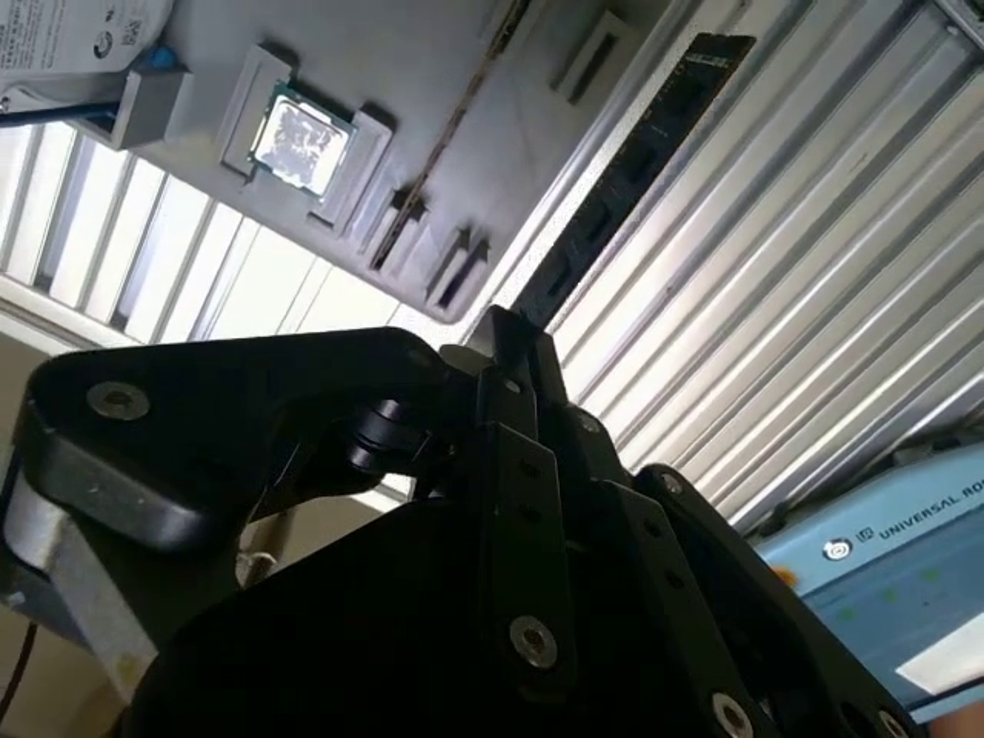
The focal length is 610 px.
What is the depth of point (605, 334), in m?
0.325
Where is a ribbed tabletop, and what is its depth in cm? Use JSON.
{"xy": [798, 277], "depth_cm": 30.8}
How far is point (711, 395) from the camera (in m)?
0.343
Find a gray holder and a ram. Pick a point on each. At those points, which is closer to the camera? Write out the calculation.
Gray holder: pixel (414, 77), depth ≈ 25.7 cm
Ram: pixel (637, 162), depth ≈ 13.7 cm
Comparison: 13.7 < 25.7
Closer: ram
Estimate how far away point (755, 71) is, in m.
0.263
